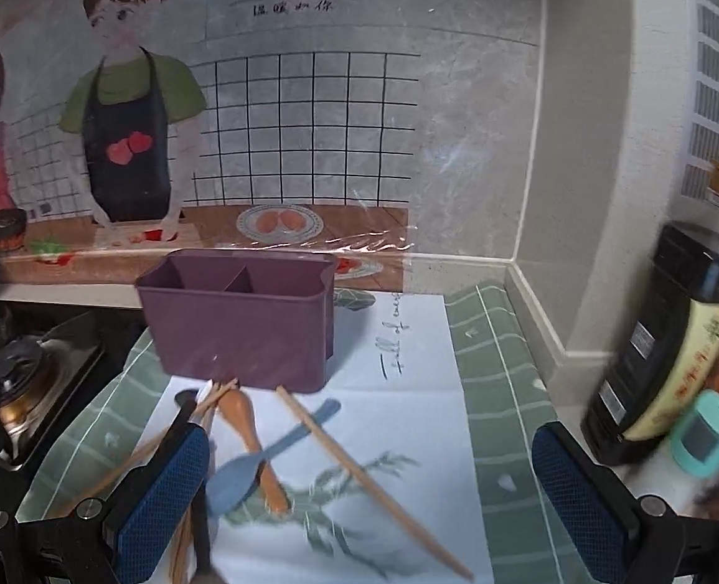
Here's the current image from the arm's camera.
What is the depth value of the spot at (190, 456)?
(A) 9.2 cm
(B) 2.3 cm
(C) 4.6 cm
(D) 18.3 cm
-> A
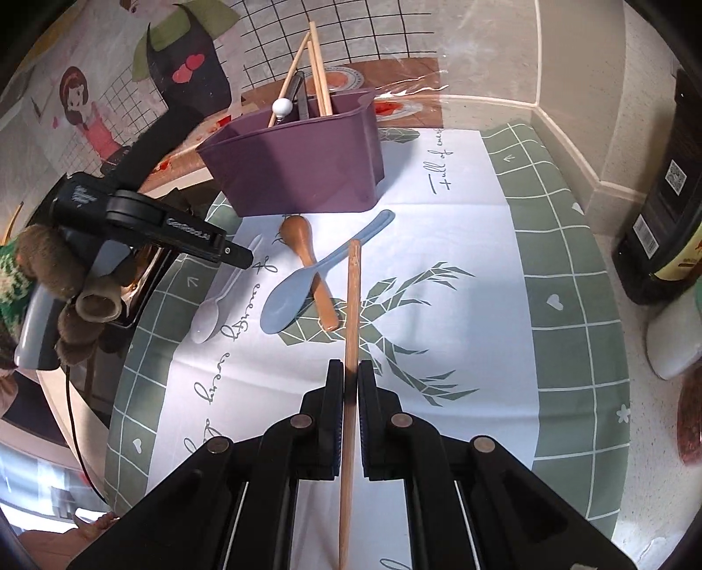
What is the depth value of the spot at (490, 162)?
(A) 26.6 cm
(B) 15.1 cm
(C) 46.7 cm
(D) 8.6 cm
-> A
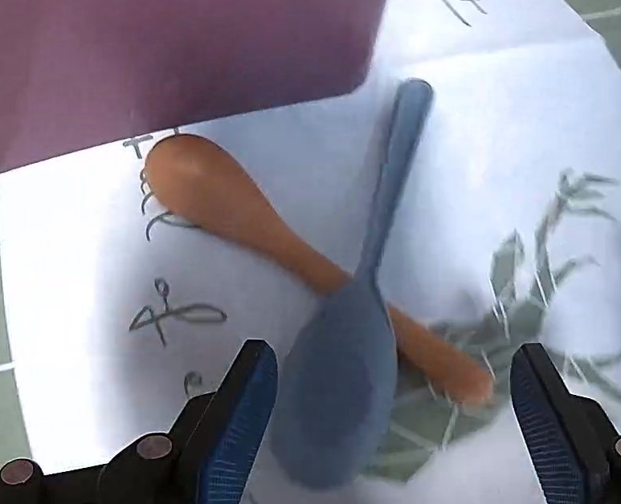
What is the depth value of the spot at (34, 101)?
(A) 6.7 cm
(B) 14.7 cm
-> B
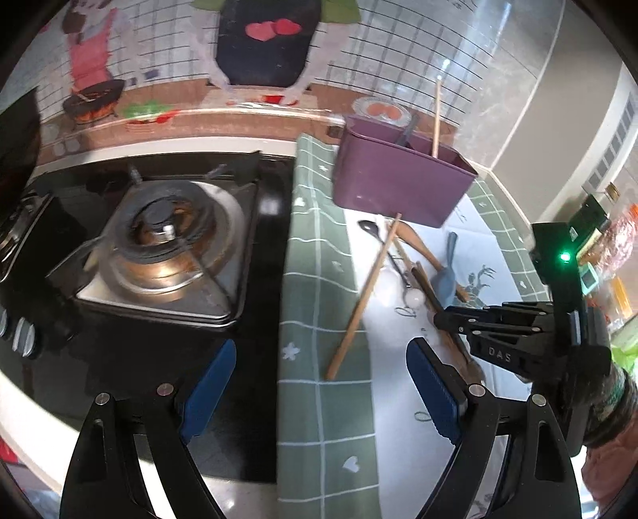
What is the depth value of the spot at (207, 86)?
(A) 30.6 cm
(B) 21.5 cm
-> A
